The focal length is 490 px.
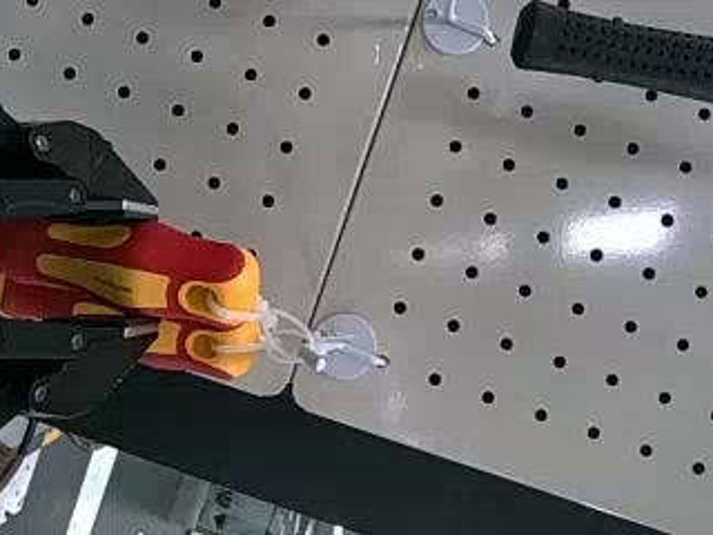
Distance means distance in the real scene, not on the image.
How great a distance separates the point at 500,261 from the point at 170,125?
0.600 feet

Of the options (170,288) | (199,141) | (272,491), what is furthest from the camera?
(272,491)

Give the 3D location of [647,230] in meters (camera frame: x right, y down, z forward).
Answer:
(0.150, -0.019, 0.249)

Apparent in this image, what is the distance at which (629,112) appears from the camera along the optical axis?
24.9 cm

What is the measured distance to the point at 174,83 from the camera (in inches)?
9.65

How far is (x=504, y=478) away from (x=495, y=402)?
48 millimetres

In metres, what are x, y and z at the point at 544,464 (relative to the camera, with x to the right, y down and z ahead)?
(0.098, 0.103, 0.252)

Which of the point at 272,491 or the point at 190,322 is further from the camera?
the point at 272,491

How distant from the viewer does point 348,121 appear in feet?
0.81

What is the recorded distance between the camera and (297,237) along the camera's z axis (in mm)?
247

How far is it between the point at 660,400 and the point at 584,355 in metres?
0.05

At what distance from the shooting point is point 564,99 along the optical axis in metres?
0.25

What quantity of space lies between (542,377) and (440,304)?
66 mm

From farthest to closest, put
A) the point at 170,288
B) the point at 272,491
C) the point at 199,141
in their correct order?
the point at 272,491 > the point at 199,141 > the point at 170,288

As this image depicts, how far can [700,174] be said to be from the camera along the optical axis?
0.25m

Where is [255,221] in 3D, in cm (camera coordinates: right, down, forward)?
(-5.2, -2.3, 24.7)

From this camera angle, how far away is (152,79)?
9.65 inches

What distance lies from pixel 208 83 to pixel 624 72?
0.19 meters

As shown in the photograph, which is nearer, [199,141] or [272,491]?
[199,141]

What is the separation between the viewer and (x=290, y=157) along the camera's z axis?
247 millimetres

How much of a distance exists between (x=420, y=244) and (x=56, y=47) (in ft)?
0.69

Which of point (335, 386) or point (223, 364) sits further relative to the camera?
point (335, 386)

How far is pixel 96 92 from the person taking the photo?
24.5cm
